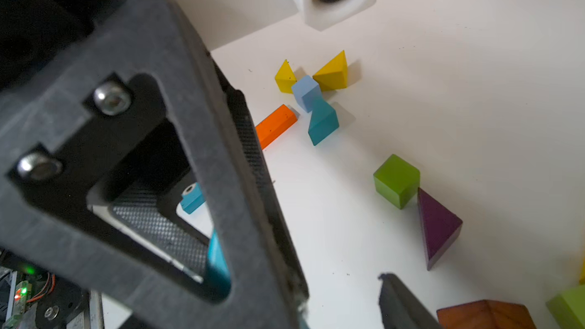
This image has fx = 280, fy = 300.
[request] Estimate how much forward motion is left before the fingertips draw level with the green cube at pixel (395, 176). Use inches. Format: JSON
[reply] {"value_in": 5.9}
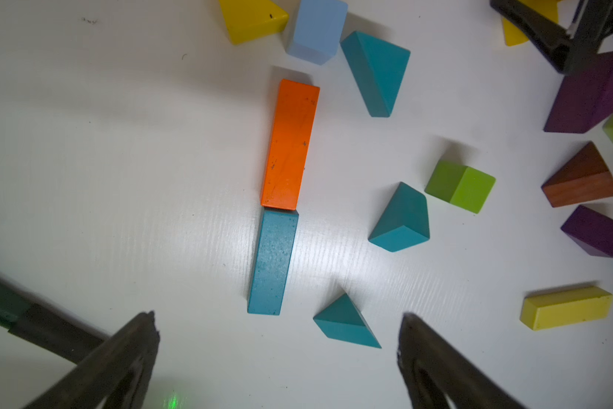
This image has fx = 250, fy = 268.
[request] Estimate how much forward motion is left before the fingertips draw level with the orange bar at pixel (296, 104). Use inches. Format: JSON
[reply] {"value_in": 4.9}
